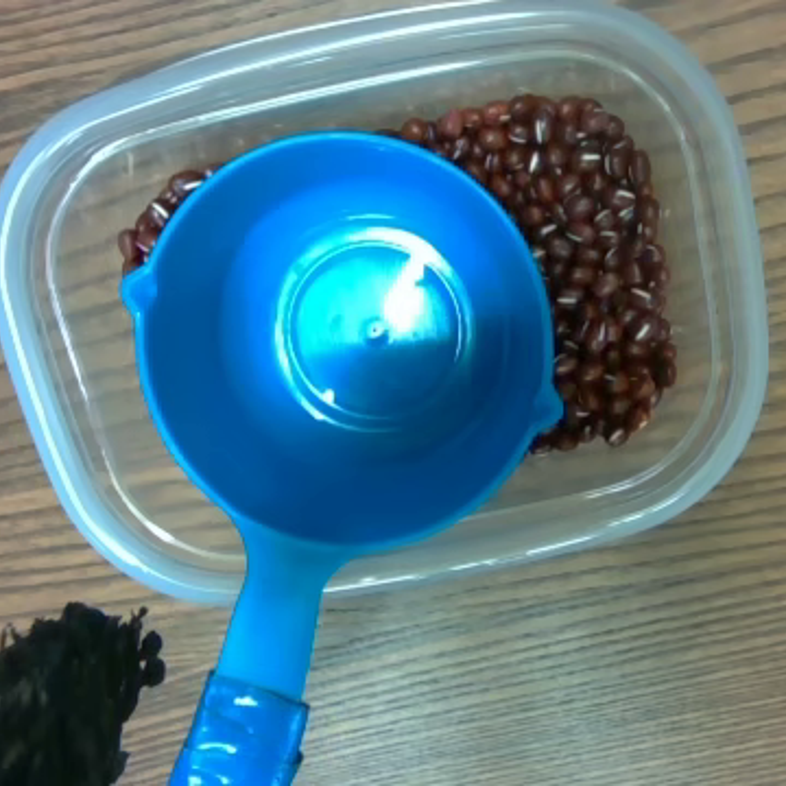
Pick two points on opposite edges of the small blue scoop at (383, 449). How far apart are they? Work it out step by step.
Actual size ≈ 7.4 cm
Edges: (184, 469), (534, 435)
Size in the image = √((534 − 184)² + (469 − 435)²) = 352 px
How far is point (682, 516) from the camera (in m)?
0.236
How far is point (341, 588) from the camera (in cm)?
16.1
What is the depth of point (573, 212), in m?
0.171
